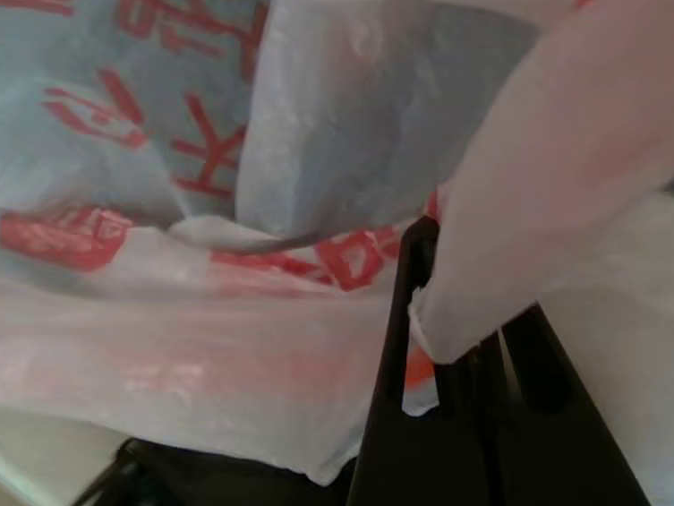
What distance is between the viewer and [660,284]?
400 millimetres

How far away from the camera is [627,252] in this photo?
38.9 cm

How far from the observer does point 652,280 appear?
399mm

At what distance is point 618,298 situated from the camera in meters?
0.42

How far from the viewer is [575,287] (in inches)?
16.49

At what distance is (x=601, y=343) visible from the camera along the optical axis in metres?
0.45

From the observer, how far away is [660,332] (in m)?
0.43

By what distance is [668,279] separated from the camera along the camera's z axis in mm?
396
